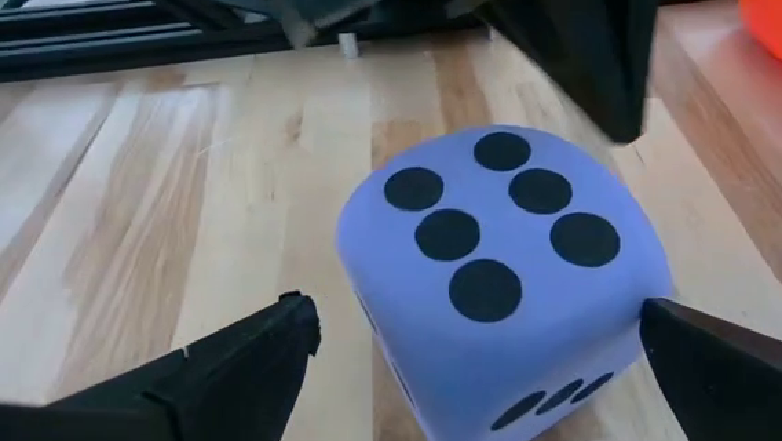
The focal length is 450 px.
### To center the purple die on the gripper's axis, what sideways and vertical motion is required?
Right by 0.4 cm / up by 0.8 cm

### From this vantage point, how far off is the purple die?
About 10.4 cm

